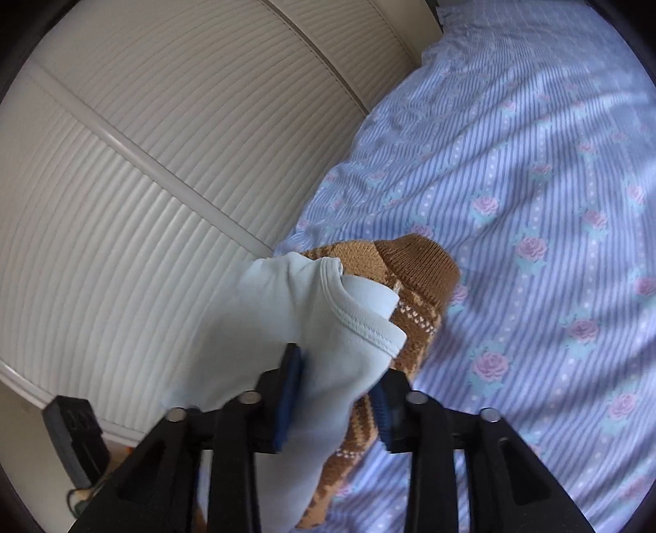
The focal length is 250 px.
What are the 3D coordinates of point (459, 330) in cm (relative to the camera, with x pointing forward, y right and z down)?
(16.2, 9.2, 3.5)

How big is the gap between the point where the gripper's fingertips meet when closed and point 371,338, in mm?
42

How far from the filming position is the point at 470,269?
0.176 meters

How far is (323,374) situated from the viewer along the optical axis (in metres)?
0.094

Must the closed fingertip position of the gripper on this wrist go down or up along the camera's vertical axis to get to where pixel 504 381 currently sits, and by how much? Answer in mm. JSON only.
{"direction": "down", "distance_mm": 27}

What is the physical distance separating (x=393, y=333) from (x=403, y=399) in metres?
0.027

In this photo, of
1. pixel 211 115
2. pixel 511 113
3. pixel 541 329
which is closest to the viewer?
pixel 541 329

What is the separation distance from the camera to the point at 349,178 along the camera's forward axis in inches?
13.99

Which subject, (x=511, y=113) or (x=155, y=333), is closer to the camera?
(x=511, y=113)

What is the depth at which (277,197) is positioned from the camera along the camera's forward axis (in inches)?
34.79

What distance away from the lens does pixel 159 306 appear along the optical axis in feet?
2.142

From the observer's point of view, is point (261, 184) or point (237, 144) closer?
point (237, 144)

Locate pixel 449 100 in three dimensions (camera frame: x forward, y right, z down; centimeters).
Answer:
(30.1, 19.1, -29.6)

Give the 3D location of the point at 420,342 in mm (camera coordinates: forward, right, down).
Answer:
(141, 52, 36)

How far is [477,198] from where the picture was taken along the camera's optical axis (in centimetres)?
19.5

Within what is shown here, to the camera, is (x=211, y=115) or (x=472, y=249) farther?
(x=211, y=115)

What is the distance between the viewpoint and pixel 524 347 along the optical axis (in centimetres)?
12.5

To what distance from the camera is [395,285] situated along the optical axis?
0.500 feet

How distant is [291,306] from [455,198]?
18.5 centimetres

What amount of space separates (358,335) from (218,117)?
896mm

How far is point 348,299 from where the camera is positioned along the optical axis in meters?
0.101

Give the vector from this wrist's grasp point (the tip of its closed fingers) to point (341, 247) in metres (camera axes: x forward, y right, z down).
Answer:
(0.048, 0.006, -0.060)

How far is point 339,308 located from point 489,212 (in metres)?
0.170

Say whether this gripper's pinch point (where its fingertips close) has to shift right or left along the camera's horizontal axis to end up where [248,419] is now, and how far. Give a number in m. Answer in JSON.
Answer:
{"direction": "left", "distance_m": 0.026}

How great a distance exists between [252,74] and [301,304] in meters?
1.008

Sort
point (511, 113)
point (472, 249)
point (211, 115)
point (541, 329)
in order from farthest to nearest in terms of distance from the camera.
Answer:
point (211, 115) > point (511, 113) > point (472, 249) > point (541, 329)

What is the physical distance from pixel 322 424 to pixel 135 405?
0.943 m
